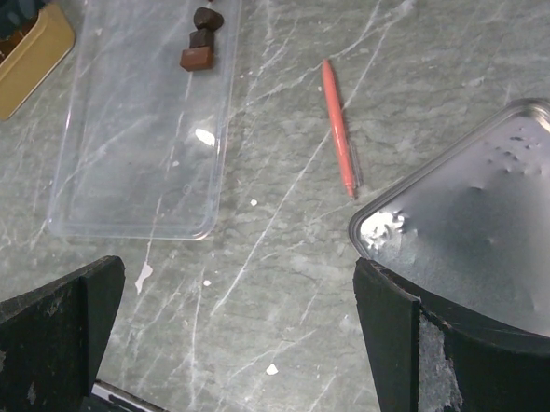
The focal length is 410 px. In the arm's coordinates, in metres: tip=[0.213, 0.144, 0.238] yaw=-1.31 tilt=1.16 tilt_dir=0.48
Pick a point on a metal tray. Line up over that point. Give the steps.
Metal tray: at (505, 227)
Spot straight below the gripper: (364, 294)
Error right in the image ~ 0.111 m
Error up in the image ~ 0.048 m
Image right, in the arm's axes = (cos(yaw), sin(yaw)) = (cos(-1.31), sin(-1.31)) = (0.258, -0.966)
Image up, in the arm's axes = (-sin(yaw), cos(yaw)) = (0.966, 0.258)
Move = error right * image right + error up * image up = 0.111 * (0.258, -0.966) + 0.048 * (0.966, 0.258) = (0.075, -0.095) m
New position = tip + move = (0.213, 0.144) + (0.075, -0.095) = (0.288, 0.049) m
Length of the move = sqrt(0.075**2 + (-0.095)**2) = 0.121 m
Lined up to begin with (within 0.02 m)? 0.121 >= 0.02, so no
